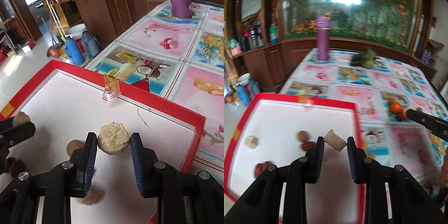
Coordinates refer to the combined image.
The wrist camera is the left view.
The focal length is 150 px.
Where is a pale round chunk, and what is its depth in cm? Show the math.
Position in the image: (114, 139)
Opposite edges: (106, 153), (121, 123)
Apparent size = √((121 - 106)² + (153 - 123)²) = 34 px
Real size ≈ 2.7 cm
Distance from the camera = focal length × real size / apparent size = 150 × 2.7 / 34 = 11.9 cm
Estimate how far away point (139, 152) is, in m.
0.092
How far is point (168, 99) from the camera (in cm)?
19.2
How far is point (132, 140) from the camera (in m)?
0.110
